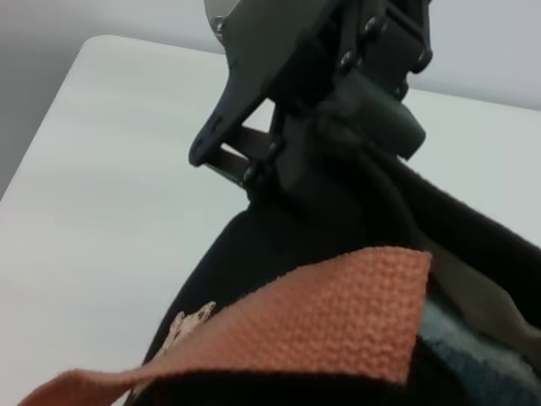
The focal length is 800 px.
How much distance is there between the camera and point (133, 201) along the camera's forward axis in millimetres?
599

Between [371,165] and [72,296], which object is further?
[72,296]

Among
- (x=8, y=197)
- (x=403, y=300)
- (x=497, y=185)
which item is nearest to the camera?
(x=403, y=300)

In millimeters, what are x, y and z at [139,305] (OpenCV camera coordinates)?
(-82, 65, 521)

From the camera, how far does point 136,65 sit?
0.752 meters

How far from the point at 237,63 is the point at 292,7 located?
0.089 feet

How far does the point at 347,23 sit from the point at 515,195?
20.65 inches

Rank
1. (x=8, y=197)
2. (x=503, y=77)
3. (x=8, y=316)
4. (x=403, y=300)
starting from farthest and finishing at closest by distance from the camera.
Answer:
(x=503, y=77)
(x=8, y=197)
(x=8, y=316)
(x=403, y=300)

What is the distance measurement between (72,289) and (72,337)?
0.130 ft

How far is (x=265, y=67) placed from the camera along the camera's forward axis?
0.735ft

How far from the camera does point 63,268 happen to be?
0.535 meters

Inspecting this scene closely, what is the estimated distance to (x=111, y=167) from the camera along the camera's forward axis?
2.059ft

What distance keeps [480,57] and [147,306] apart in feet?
1.474

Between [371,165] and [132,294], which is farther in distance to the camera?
[132,294]

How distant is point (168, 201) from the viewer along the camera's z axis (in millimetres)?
606

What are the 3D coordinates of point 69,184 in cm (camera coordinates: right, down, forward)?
(-14.6, -1.4, 60.2)

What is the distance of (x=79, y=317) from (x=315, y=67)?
1.104ft

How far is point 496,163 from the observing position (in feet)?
2.385

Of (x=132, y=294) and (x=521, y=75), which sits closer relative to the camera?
(x=132, y=294)

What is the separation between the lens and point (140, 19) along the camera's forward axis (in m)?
0.781

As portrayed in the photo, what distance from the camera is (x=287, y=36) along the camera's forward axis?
8.76 inches

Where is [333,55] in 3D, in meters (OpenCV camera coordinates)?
(0.017, -0.039, 0.211)

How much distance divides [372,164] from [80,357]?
0.359 meters
